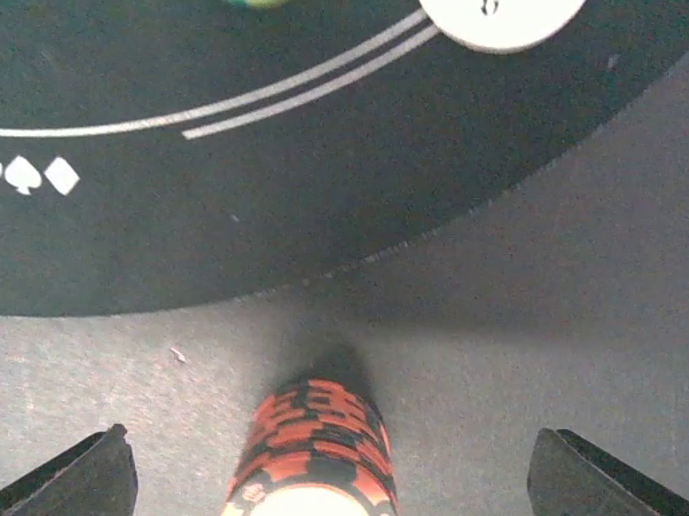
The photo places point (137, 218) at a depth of 141 mm.
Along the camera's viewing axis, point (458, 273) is 150 mm out.
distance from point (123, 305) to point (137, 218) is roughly 25 mm
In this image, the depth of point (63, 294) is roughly 142 mm.
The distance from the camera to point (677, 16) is 142 mm.
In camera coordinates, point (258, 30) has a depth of 136 mm.
